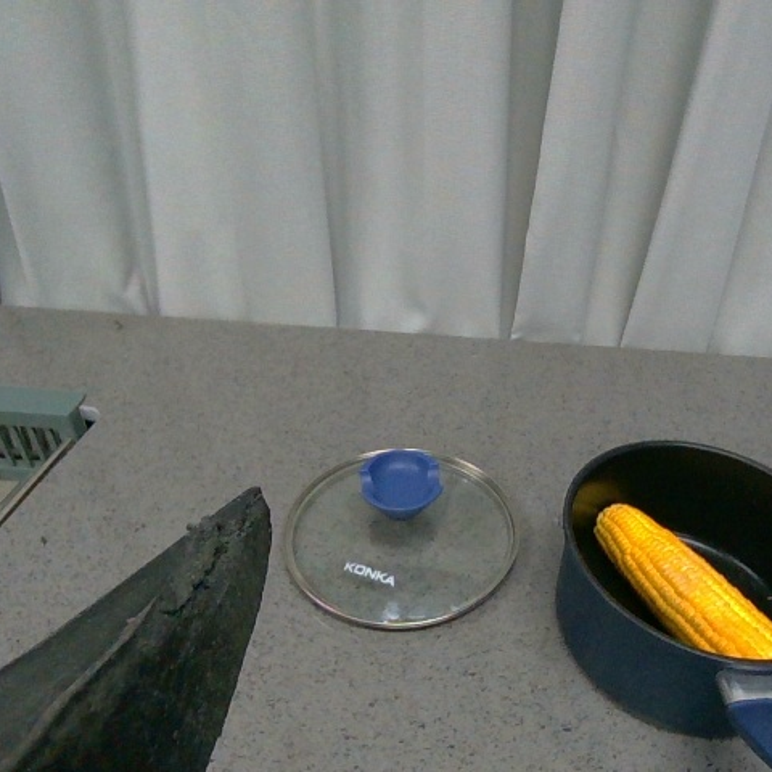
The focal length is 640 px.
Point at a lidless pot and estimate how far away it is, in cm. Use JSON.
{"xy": [740, 513], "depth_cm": 44.4}
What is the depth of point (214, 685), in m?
0.082
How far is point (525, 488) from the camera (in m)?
0.525
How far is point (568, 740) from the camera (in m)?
0.354
